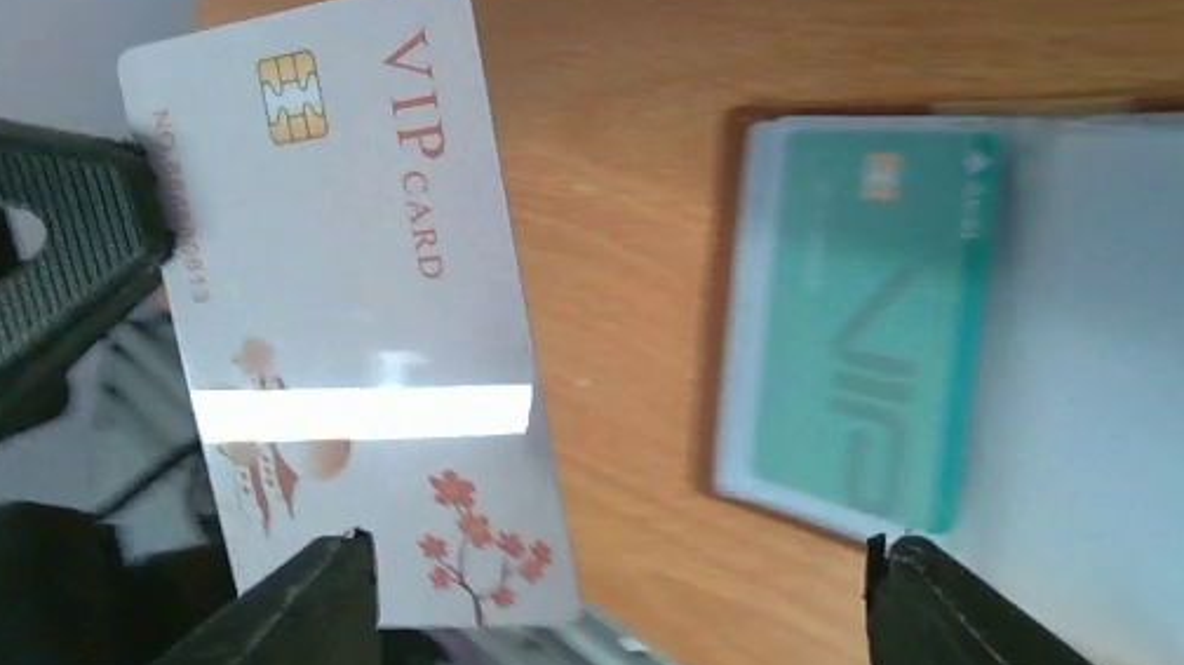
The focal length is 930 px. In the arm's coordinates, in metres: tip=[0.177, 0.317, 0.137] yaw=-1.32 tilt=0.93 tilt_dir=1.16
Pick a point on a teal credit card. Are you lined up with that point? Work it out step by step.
Teal credit card: pixel (882, 217)
Spot straight below the gripper: (1056, 471)
Gap right in the image ≈ -0.038 m
Gap up in the image ≈ 0.050 m
Image right, in the arm's axes = (cos(yaw), sin(yaw)) = (cos(-1.32), sin(-1.32)) = (0.248, -0.969)
Image up, in the arm's axes = (-sin(yaw), cos(yaw)) = (0.969, 0.248)
Move = gap right × image right + gap up × image up = -0.038 × (0.248, -0.969) + 0.050 × (0.969, 0.248) = (0.039, 0.049) m
New position = tip + move = (0.177, 0.317) + (0.039, 0.049) = (0.216, 0.366) m
Length of the move = √(0.039² + 0.049²) = 0.063 m
Lined up (within 0.02 m)? 0.063 ≥ 0.02, so no
